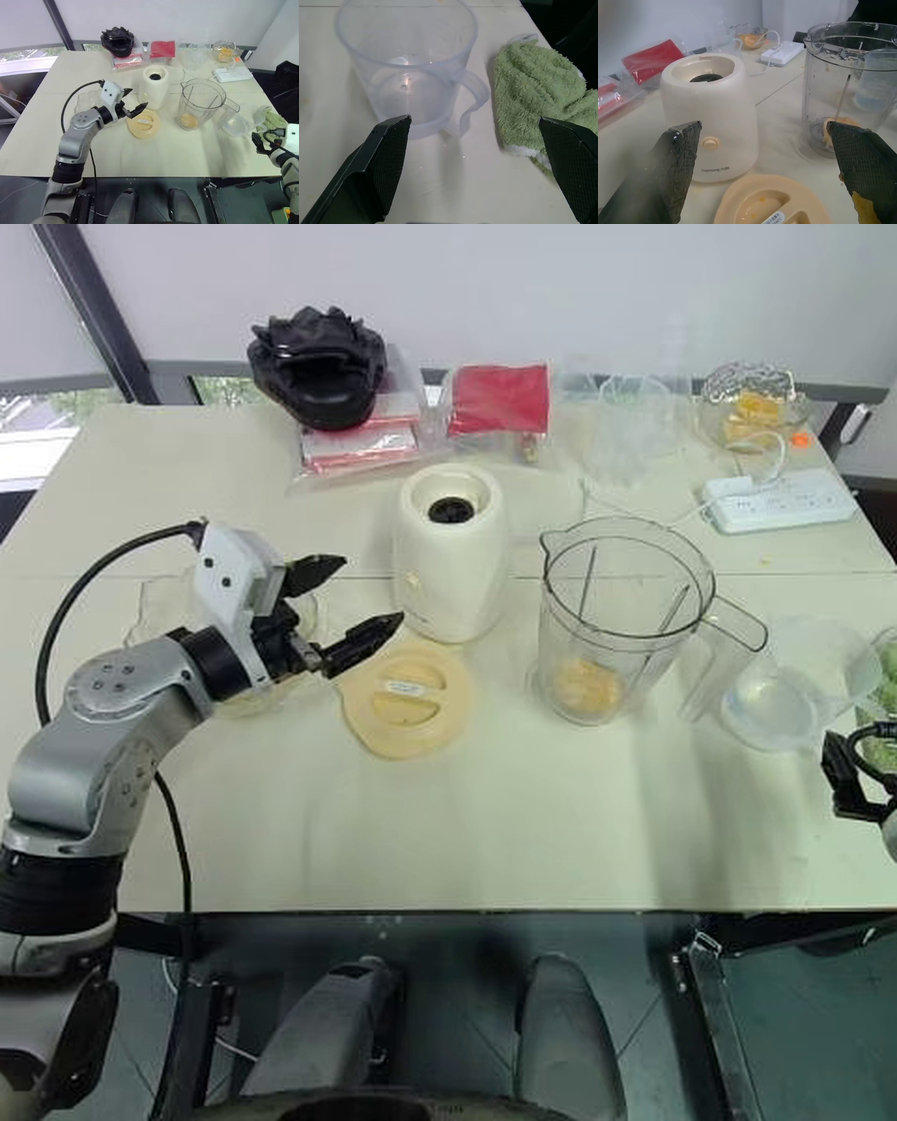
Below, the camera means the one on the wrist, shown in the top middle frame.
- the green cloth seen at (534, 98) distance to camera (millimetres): 192
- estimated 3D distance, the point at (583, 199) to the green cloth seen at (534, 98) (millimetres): 140
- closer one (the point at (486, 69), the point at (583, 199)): point at (583, 199)
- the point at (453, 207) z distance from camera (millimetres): 158
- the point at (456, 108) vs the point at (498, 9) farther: point at (498, 9)
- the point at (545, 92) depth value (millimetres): 195
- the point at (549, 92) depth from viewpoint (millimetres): 199
